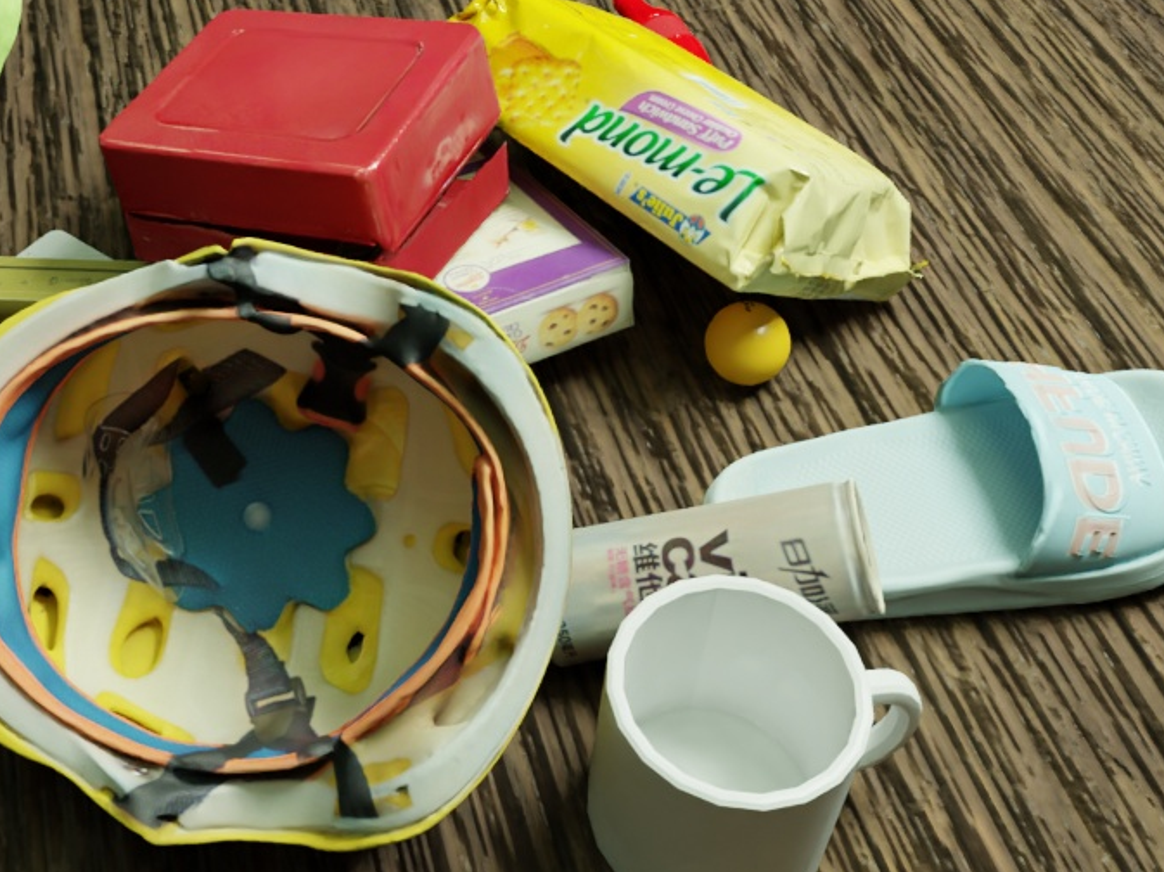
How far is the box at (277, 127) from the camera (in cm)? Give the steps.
Edges: (98, 138), (507, 158)
Real size ≈ 19.3 cm
Size in the image = √((507 − 98)² + (158 − 138)²) = 409 px
Focal length ≈ 1590 px
Depth = focal length × real size / size in the image = 1590 × 19.3 / 409 = 75.0 cm
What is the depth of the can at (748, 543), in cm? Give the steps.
Edges: (566, 593), (870, 547)
Real size ≈ 12.2 cm
Size in the image = √((870 − 566)² + (593 − 547)²) = 307 px
Depth = focal length × real size / size in the image = 1590 × 12.2 / 307 = 63.2 cm
